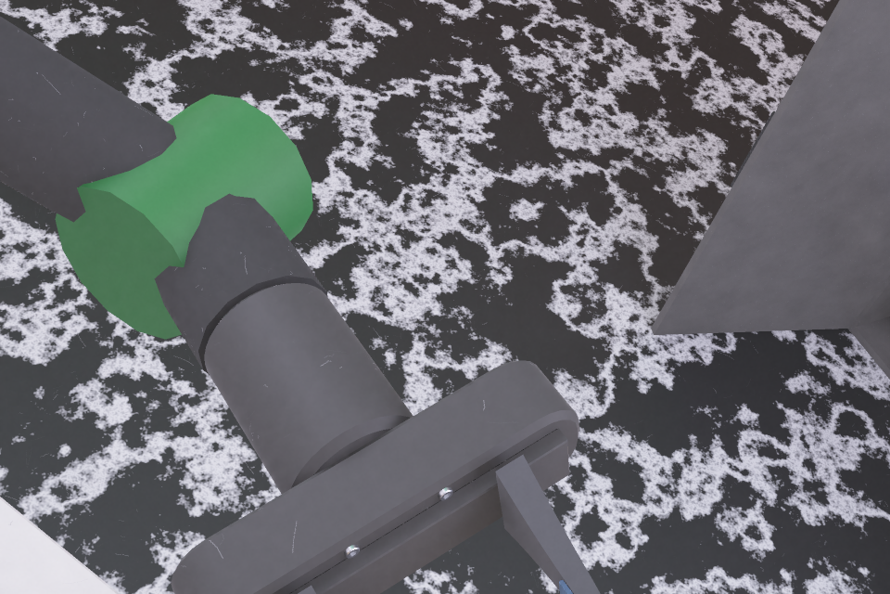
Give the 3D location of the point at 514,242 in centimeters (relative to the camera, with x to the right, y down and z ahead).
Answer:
(11.4, -8.8, 193.0)

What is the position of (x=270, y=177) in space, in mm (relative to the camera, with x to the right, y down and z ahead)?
(-68, -46, 464)

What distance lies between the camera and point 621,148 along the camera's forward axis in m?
2.149

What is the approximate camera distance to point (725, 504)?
1687mm

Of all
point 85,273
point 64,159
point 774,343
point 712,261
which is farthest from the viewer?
point 774,343

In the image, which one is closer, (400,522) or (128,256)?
(400,522)

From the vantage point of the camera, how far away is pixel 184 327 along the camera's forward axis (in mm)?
429

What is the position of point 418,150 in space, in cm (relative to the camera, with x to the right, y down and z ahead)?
(-4.5, -24.8, 201.9)

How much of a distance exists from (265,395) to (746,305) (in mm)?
1555

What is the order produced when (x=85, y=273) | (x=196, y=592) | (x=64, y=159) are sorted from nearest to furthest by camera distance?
1. (x=196, y=592)
2. (x=64, y=159)
3. (x=85, y=273)

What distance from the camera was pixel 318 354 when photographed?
398 millimetres

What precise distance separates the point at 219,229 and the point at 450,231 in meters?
1.484

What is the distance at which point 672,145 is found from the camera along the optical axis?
219.0 centimetres

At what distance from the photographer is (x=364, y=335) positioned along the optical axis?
1733 millimetres

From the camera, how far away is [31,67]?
0.428m

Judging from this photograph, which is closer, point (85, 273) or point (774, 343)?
point (85, 273)

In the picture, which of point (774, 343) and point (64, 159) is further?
point (774, 343)

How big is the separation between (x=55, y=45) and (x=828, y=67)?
1.240m

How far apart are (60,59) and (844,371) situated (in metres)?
1.681

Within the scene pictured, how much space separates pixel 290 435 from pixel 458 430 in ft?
0.178

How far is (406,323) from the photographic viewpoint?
1.766 meters

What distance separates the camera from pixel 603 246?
197.2 centimetres

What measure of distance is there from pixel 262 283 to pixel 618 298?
1524mm
